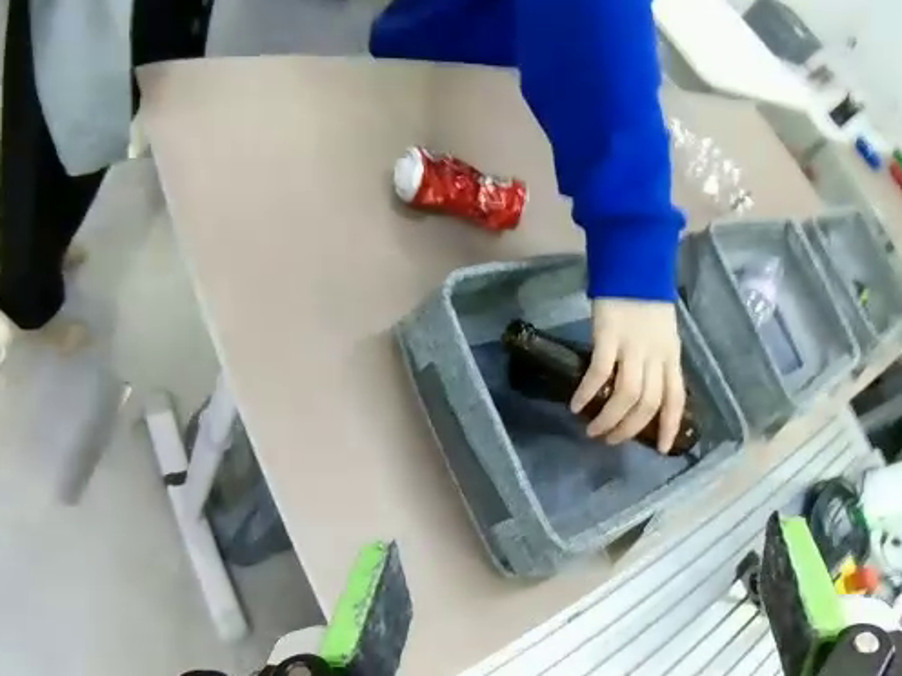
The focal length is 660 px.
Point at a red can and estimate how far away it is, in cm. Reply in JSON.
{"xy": [461, 188], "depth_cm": 60.2}
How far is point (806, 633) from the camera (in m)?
0.096
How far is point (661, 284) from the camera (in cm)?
48.7
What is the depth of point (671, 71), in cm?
128.0
